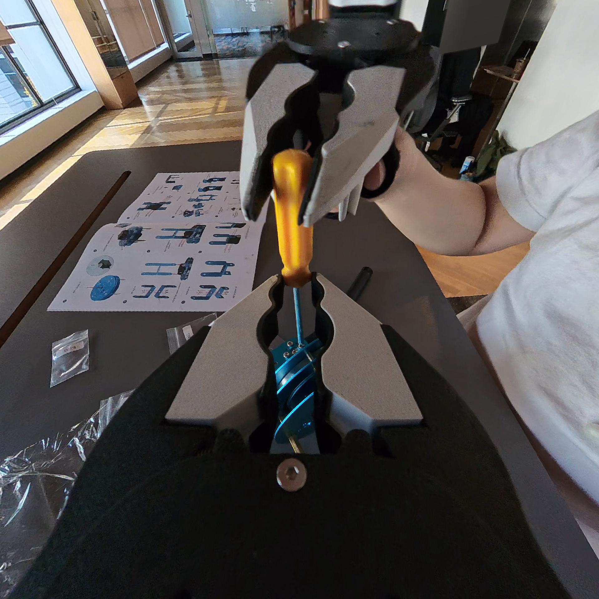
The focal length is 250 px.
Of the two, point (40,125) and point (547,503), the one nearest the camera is point (547,503).
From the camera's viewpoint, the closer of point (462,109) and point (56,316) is point (56,316).
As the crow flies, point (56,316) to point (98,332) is 3.1 in.
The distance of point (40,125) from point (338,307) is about 217.0 in.
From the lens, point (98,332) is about 12.8 in away.
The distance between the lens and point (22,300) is 14.4 in.
